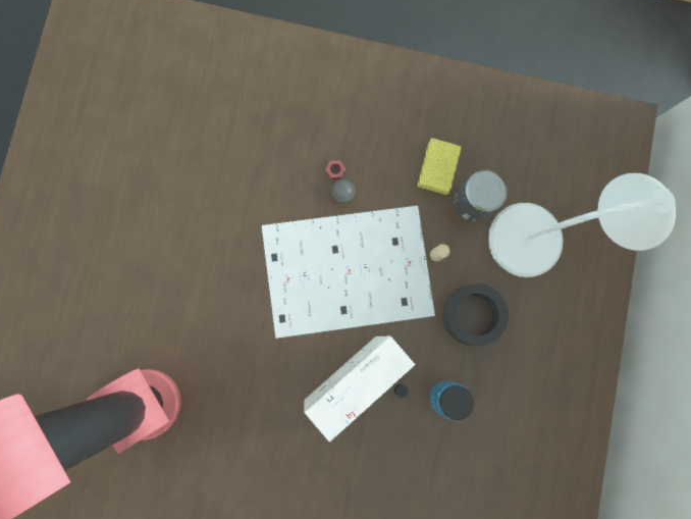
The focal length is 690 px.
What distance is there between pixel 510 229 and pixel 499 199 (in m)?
0.109

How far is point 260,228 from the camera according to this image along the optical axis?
128.4 cm

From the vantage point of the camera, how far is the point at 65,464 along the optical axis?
0.747m

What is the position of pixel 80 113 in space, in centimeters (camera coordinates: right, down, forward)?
(-49.9, -27.4, 128.9)

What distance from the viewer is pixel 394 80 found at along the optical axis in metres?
1.333

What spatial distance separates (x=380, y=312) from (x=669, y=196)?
524 mm

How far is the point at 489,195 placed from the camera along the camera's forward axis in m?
1.204

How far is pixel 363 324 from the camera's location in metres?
1.275

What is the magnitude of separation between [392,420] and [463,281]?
0.287m

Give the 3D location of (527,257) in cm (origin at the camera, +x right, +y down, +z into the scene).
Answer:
(34.0, -0.4, 129.0)

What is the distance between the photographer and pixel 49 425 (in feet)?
2.381

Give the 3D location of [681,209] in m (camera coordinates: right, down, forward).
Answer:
(0.619, -0.092, 1.267)

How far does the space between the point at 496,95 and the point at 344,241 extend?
0.416 m

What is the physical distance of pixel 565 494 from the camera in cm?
126.1

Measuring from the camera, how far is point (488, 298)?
4.128ft

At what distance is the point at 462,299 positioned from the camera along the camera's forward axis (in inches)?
48.93

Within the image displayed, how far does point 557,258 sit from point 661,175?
11.55 inches

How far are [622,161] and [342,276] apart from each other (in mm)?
592
